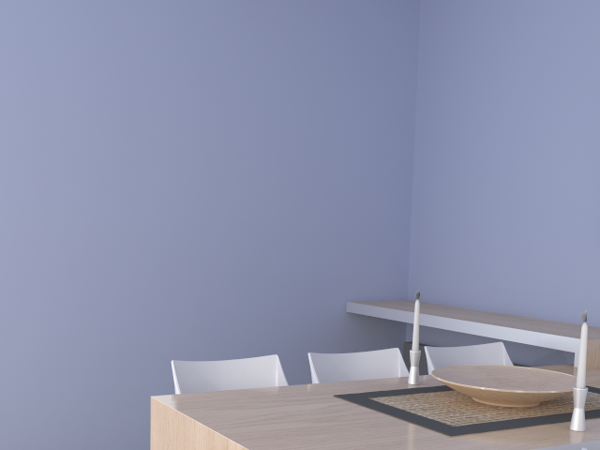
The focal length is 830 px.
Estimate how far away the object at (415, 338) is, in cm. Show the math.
Endpoints: (419, 291), (413, 385)
Real span ≈ 34.5 cm
Span in the image = √((419 − 413)² + (385 − 291)²) = 94 px
Depth = focal length × real span / span in the image = 830 × 34.5 / 94 = 304.6 cm
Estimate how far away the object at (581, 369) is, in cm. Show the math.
Endpoints: (585, 311), (577, 431)
Real span ≈ 34.4 cm
Span in the image = √((585 − 577)² + (431 − 311)²) = 120 px
Depth = focal length × real span / span in the image = 830 × 34.4 / 120 = 237.9 cm
